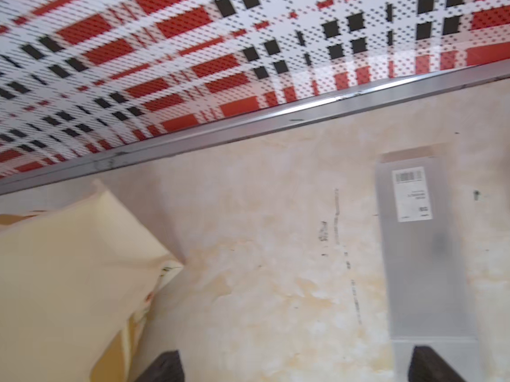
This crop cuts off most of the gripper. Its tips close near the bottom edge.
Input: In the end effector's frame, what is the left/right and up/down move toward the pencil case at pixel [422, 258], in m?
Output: right 0.130m, down 0.091m
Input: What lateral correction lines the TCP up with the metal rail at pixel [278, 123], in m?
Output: left 0.024m
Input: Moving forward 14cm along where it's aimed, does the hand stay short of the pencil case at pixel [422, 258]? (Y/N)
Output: Y
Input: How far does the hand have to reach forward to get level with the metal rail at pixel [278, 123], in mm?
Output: around 379mm
